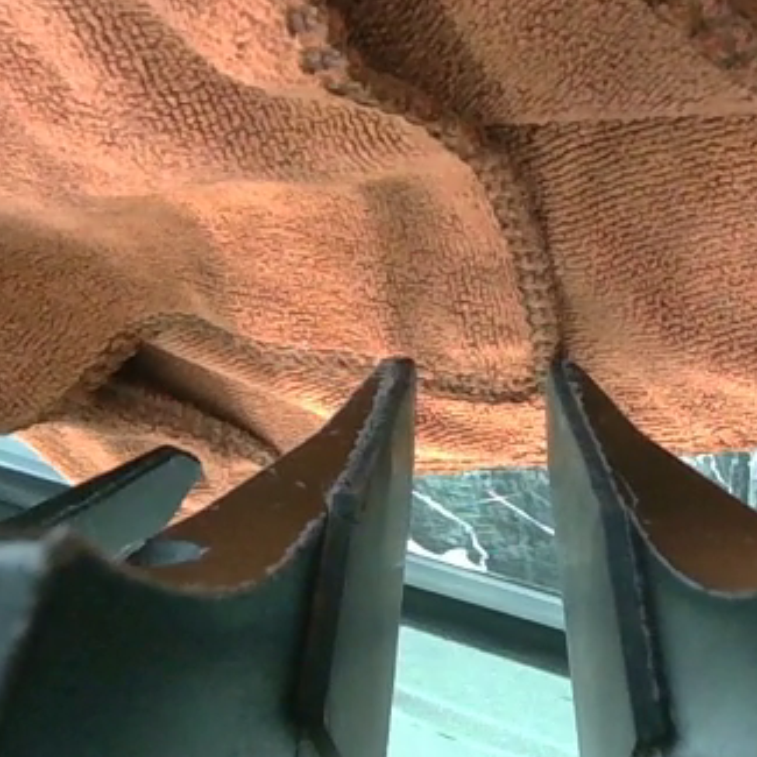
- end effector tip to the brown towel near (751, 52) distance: 82 mm
